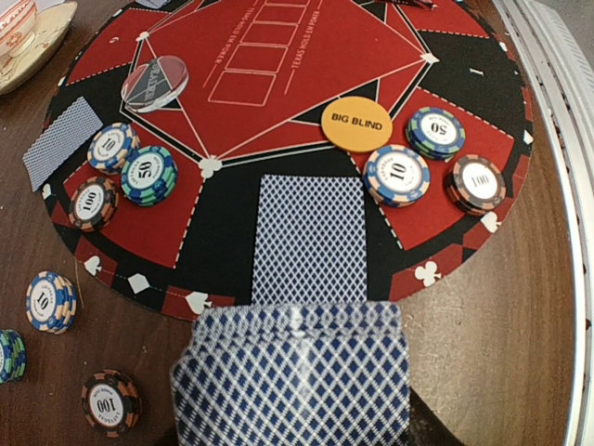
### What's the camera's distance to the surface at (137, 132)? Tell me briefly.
211 mm, roughly.

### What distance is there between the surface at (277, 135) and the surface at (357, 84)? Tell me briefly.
~77 mm

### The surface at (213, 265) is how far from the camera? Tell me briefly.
I'd estimate 175 mm.

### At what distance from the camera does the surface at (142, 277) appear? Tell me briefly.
About 173 mm from the camera.

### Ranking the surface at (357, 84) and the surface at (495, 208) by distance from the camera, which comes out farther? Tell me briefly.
Farther: the surface at (357, 84)

